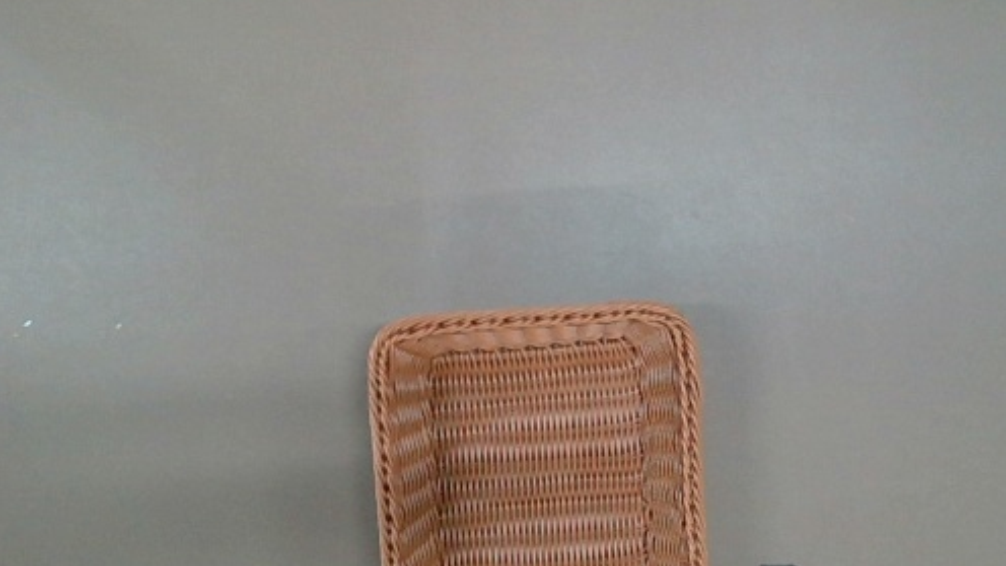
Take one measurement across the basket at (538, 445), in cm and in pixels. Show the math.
Actual size ≈ 24.1 cm
Edges: (382, 542), (702, 523)
Size in pixels = √((702 - 382)² + (542 - 523)²) = 321 px
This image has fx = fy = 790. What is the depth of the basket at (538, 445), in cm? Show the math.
Distance = focal length × actual size / size in pixels = 790 × 24.1 / 321 = 59.3 cm
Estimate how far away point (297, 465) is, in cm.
64.2
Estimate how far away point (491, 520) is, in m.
0.646
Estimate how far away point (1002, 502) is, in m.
0.661
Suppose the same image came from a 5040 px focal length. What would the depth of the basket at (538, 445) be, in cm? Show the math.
Distance = focal length × actual size / size in pixels = 5040 × 24.1 / 321 = 378.4 cm
